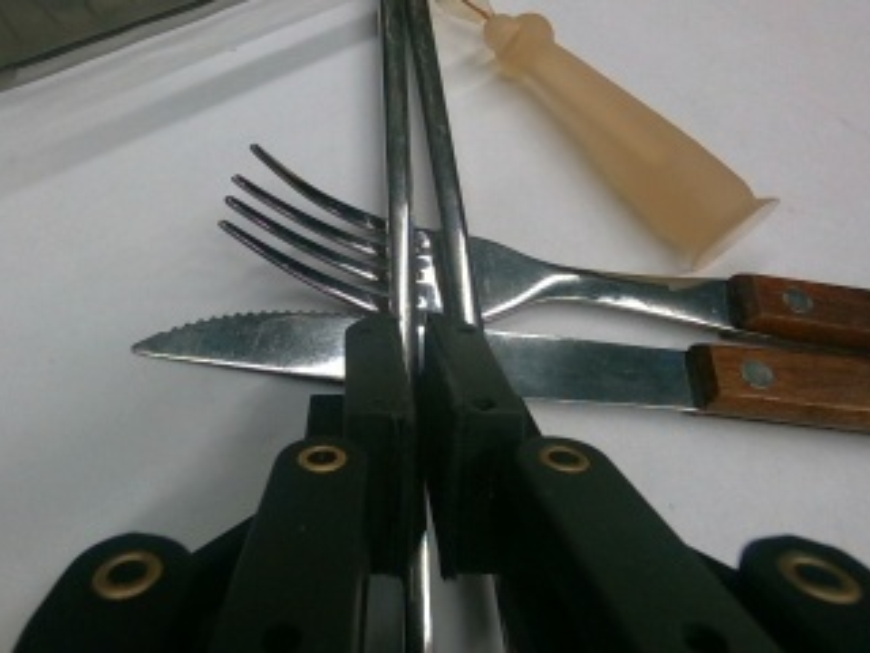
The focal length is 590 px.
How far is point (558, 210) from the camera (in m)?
0.140
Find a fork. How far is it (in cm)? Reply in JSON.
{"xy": [746, 306], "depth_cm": 11.9}
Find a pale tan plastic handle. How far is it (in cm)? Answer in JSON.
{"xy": [689, 197], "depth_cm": 12.3}
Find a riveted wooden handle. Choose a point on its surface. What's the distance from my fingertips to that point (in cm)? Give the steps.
Where the fingertips would meet: at (406, 365), depth ≈ 11.4 cm
Riveted wooden handle: at (830, 390), depth ≈ 10.8 cm
Ahead = object depth - fingertip depth = 10.8 - 11.4 = -0.6 cm
Right of the fingertips ≈ 7.8 cm
Down from the fingertips ≈ 0.4 cm
Straight-line distance = sqrt(ahead^2 + right^2 + down^2) = sqrt((-0.6)^2 + 7.8^2 + 0.4^2) = 7.8 cm
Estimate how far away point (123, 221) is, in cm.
12.9
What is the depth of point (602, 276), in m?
0.125
